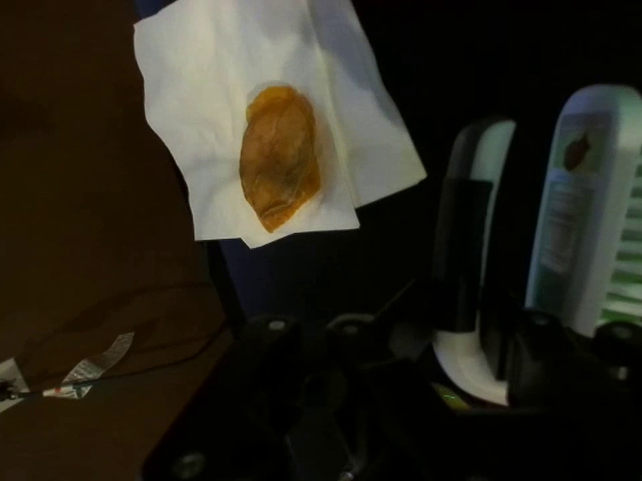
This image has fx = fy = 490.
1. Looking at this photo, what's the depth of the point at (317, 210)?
338 millimetres
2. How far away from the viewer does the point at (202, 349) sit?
1084 millimetres
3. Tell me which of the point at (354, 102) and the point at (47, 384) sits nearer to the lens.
The point at (354, 102)
